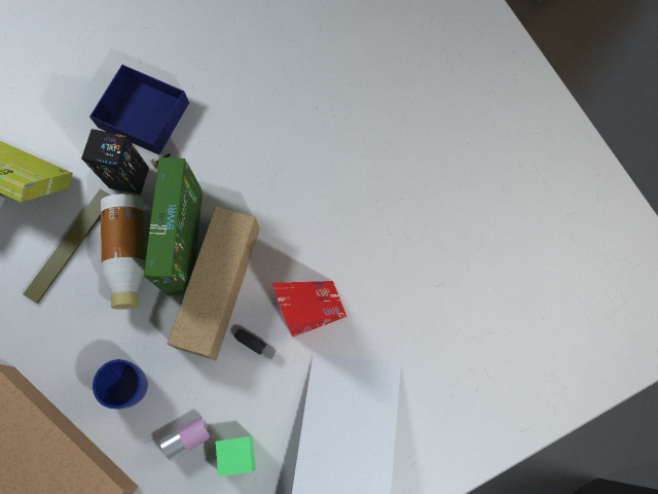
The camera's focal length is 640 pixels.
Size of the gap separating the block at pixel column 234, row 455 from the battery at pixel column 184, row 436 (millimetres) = 9
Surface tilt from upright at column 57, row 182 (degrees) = 1
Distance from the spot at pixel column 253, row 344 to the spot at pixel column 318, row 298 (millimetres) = 91
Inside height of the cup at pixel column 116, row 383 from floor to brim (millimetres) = 36
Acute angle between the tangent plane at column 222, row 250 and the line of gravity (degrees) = 90
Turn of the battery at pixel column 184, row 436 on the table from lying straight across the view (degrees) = 30
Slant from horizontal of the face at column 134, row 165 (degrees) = 90
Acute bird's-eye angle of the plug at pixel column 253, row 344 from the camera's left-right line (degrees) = 32
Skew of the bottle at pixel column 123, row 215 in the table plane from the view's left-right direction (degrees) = 84
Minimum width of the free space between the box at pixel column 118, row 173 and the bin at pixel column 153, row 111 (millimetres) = 20
